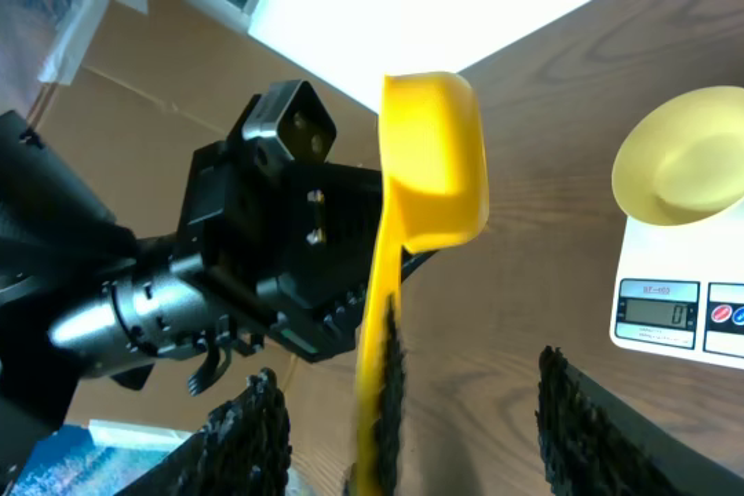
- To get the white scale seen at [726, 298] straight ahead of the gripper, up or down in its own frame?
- For pointing at the white scale seen at [726, 298], the required vertical shift in the gripper's own frame is down.
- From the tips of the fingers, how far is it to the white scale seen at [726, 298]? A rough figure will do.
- The fingertips are 35 cm from the white scale.
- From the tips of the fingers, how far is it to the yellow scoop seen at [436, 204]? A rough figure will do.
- The fingertips are 7 cm from the yellow scoop seen at [436, 204].
